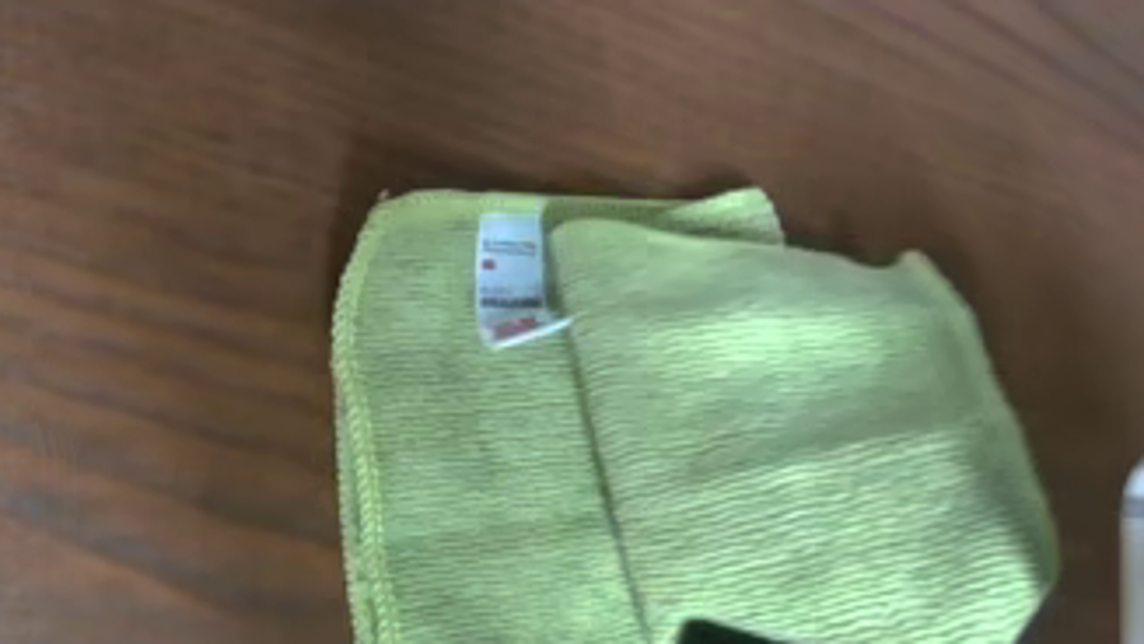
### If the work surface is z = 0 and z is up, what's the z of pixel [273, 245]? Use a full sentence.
Relative to the work surface, the height of pixel [273, 245] is 0.0 in.

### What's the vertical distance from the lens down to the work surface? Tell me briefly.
The camera is 10.4 in above the work surface.

